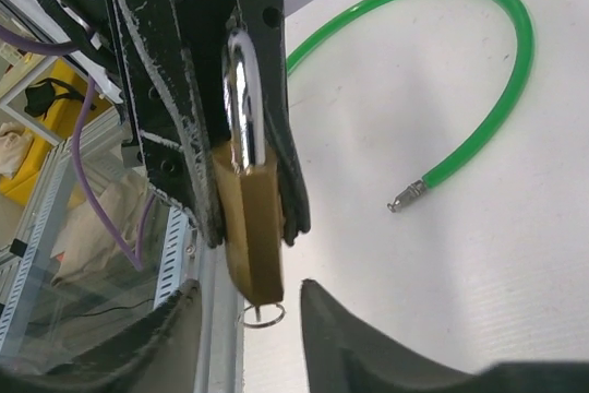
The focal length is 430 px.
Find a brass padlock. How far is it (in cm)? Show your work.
Location: (245, 164)
Opposite edges: (229, 35), (263, 304)
Apparent span = sqrt((263 - 229)^2 + (304 - 35)^2) = 271 px
Physical span: about 7.3 cm
Distance from the camera = focal length * physical span / apparent span = 430 * 7.3 / 271 = 11.6 cm
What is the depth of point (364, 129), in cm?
41.6
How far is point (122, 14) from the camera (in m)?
0.16
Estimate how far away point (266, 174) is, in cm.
10.6
